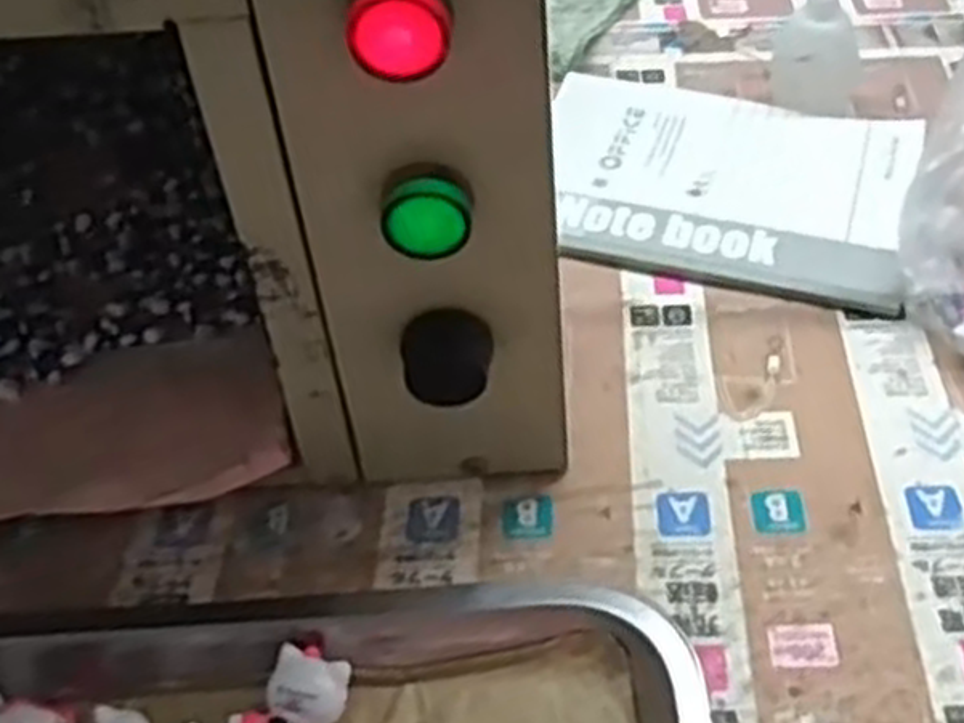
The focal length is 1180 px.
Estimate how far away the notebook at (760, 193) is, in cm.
59.9
